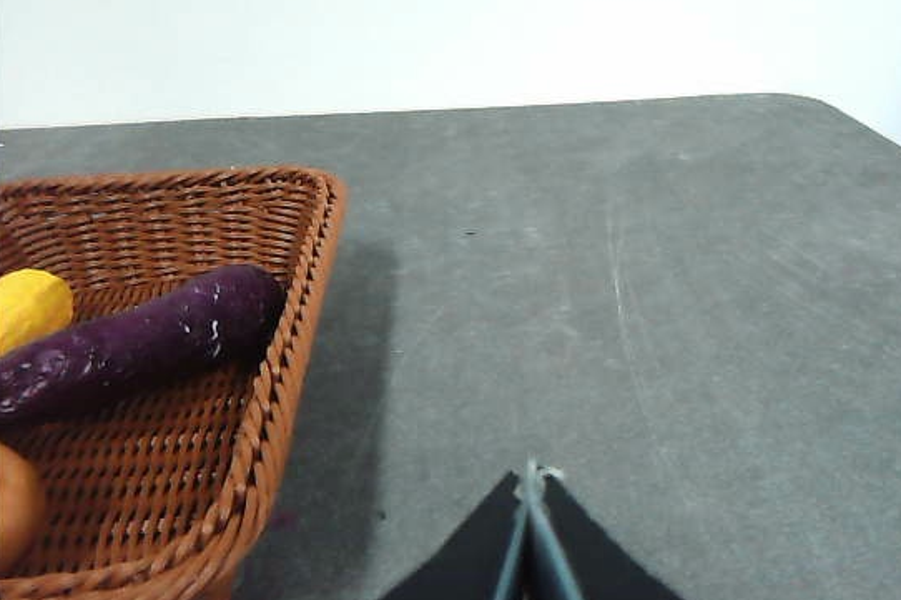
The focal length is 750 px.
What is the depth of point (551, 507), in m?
0.112
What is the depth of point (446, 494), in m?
0.292
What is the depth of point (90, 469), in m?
0.286
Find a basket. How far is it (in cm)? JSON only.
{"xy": [160, 479], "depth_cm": 28.3}
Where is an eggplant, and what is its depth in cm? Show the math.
Pixel: (221, 316)
Opposite edges: (122, 313), (147, 387)
Apparent size = sqrt((147 - 122)^2 + (387 - 313)^2) = 78 px
True size: about 3.0 cm
Depth = focal length * true size / apparent size = 750 * 3.0 / 78 = 28.8 cm
